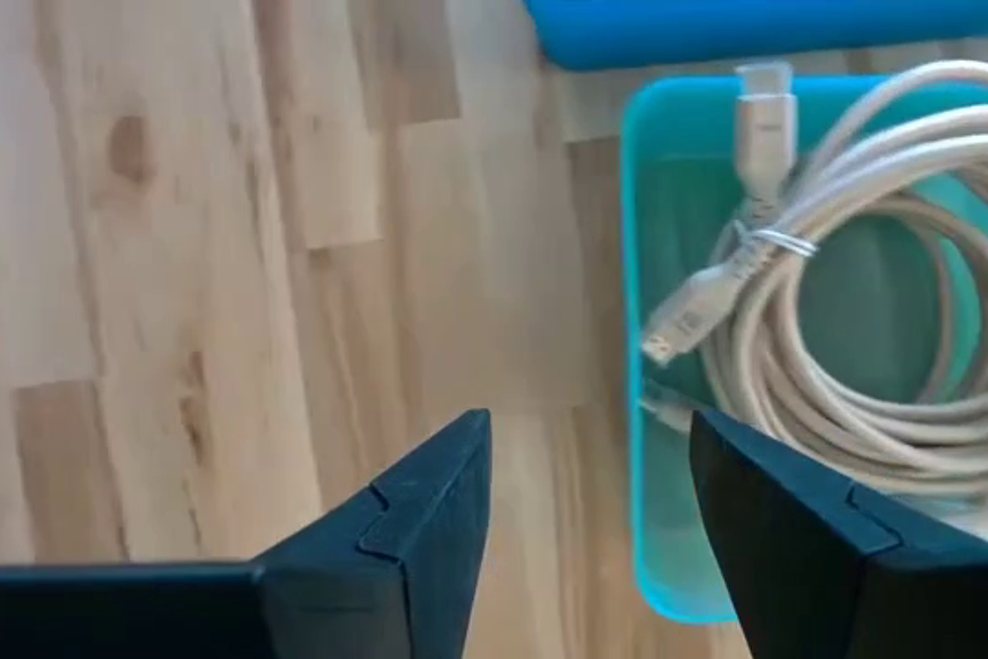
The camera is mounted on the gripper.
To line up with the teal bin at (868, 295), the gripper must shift right.
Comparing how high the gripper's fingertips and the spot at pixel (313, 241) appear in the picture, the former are lower.
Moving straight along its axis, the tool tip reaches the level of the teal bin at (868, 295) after 16 centimetres.
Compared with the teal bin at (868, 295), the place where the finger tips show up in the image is lower.
